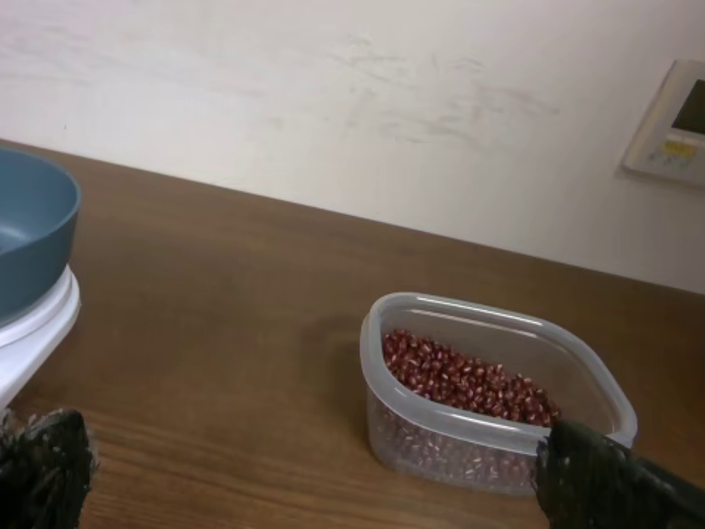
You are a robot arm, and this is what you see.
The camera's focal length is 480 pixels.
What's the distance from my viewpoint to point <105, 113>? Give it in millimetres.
570 mm

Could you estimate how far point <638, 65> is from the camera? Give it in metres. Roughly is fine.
0.54 m

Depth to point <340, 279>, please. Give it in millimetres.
487 mm

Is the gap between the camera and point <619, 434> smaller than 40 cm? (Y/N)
Y

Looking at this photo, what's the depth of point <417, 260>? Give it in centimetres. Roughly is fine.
56 cm

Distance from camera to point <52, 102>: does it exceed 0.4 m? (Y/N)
Y

